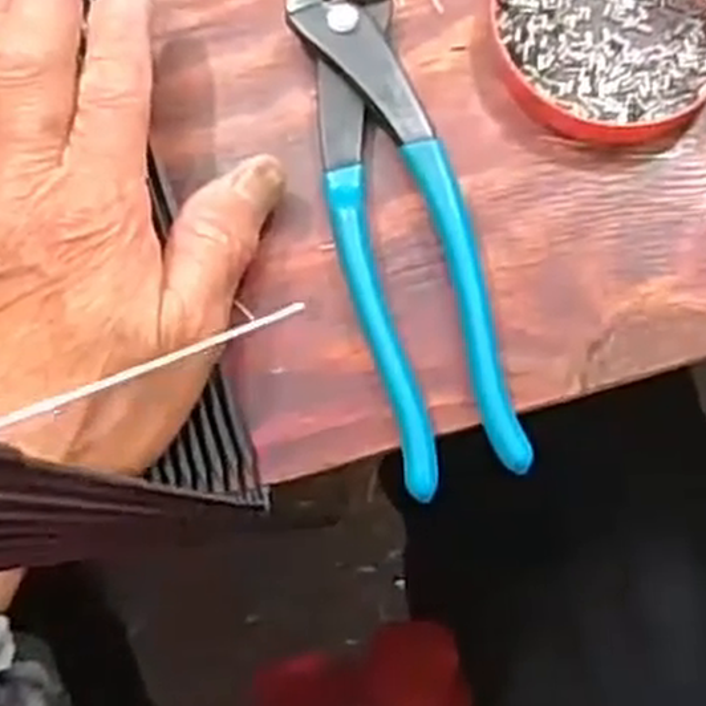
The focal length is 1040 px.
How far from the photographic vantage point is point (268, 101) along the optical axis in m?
0.334

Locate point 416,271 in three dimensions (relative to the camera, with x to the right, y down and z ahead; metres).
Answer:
(0.020, -0.026, 0.323)

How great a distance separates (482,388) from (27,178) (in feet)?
0.457

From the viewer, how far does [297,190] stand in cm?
33.0

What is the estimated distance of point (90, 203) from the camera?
28.0 centimetres

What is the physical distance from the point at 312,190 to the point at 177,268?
0.060 meters

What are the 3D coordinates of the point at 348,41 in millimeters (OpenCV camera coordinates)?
(-1, -99, 320)

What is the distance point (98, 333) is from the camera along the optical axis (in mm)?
279

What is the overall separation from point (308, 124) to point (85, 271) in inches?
3.65

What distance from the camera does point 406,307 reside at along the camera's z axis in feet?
1.053

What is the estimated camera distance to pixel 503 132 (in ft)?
1.077

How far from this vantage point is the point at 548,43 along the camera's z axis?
32.6cm

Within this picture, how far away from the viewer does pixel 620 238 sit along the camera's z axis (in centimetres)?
31.9

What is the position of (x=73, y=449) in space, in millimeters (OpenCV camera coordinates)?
(-72, 24, 282)

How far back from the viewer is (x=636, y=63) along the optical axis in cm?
32.5

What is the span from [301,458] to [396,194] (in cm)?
8.7
